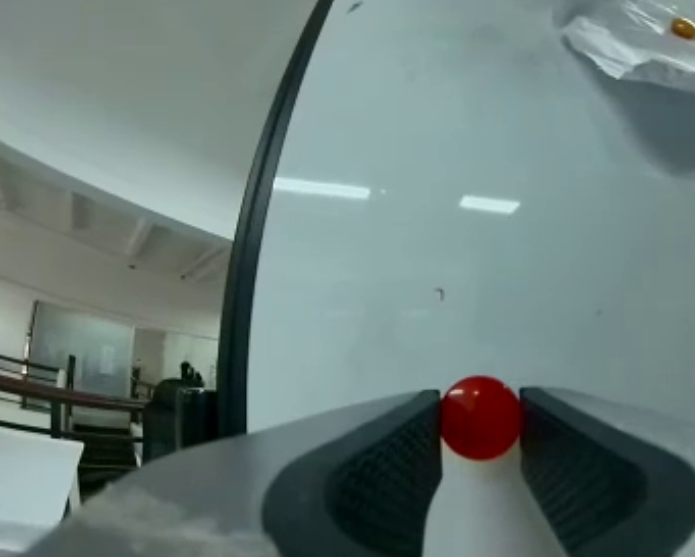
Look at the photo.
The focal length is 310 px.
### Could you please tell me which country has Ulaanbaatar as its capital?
Ulaanbaatar is the capital of Mongolia.

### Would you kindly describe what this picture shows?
A gripper with dark fingertips holds a shiny red round object in front of a glossy white, dark-edged surface, with a plastic bag at the upper right and a room with railings at the left.

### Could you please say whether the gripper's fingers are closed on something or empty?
The fingers are closed on something, holding it between their tips.

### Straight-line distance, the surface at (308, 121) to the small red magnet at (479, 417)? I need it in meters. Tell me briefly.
Best guess: 0.213m.

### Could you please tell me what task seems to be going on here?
Gripping a small red object

